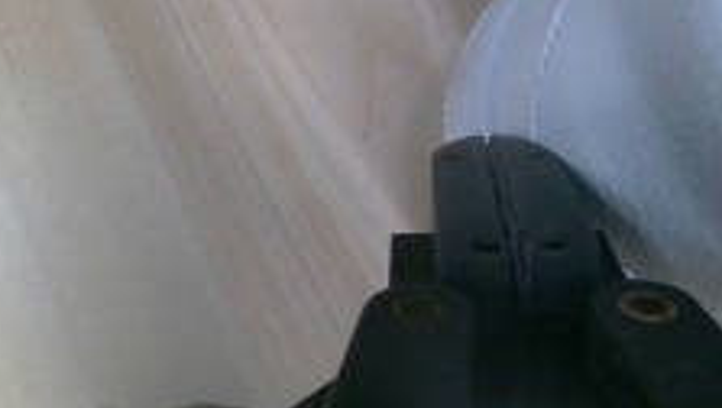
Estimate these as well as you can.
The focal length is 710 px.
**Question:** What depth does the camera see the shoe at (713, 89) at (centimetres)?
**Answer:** 6.8 centimetres

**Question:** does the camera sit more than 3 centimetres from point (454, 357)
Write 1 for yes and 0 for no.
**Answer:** 1

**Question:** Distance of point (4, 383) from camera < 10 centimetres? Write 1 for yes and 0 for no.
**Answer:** 0

